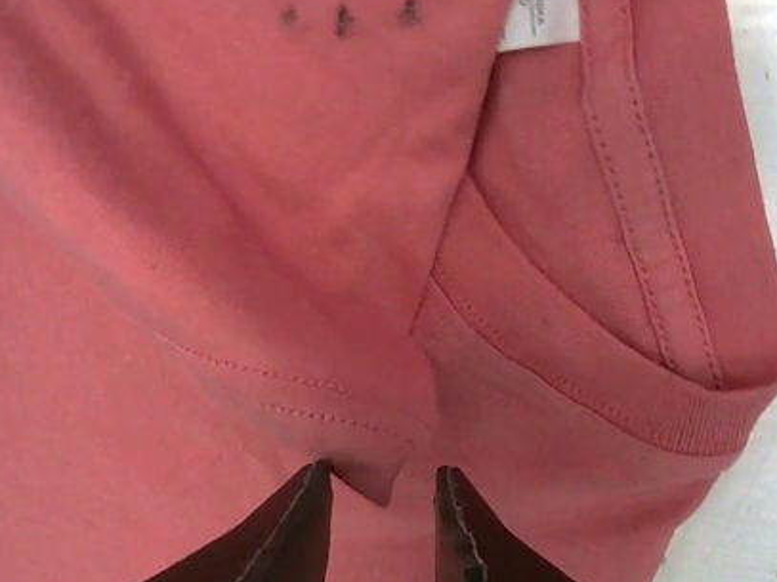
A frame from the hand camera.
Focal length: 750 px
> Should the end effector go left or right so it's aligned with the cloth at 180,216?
left
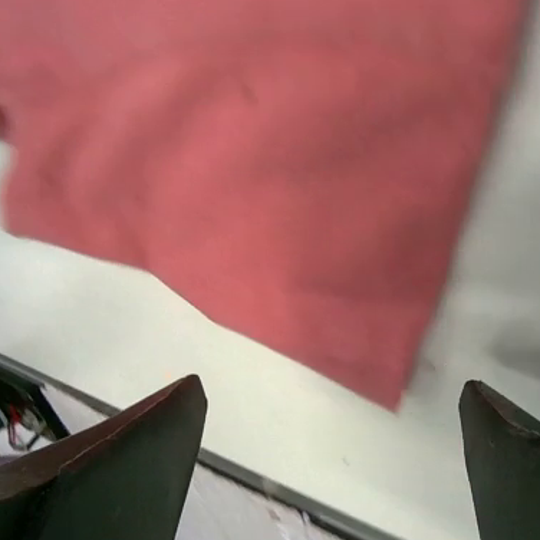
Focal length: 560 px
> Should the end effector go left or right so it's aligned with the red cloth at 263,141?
left
